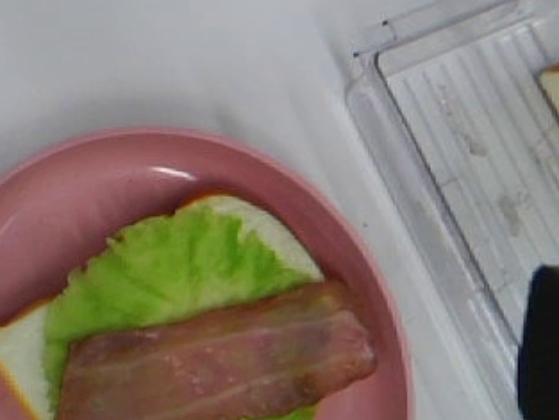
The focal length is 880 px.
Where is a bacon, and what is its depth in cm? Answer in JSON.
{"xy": [149, 386], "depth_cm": 34.4}
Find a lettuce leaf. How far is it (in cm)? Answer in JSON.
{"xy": [168, 267], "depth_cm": 36.1}
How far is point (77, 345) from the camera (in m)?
0.345
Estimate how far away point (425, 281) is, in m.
0.407
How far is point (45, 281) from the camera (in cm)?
37.2
